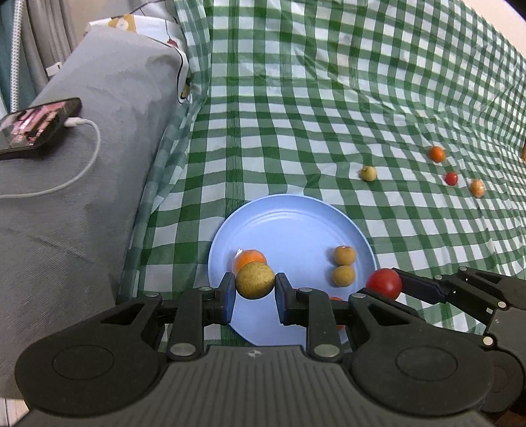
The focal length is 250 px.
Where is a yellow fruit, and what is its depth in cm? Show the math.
Position in the image: (254, 279)
Edge pixels: (255, 261), (255, 299)
Span in the image = 299 - 261 = 38 px
Physical span ~ 2.3 cm
Depth = focal length * physical span / span in the image = 250 * 2.3 / 38 = 15.1 cm
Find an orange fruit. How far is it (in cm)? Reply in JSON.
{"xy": [437, 154], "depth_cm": 41.8}
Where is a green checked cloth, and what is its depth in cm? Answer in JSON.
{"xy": [307, 92], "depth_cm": 48.6}
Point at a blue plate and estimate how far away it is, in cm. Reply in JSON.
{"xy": [298, 232], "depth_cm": 30.2}
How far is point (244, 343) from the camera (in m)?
0.23
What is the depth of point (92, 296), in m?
0.17
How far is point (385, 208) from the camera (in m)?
0.35
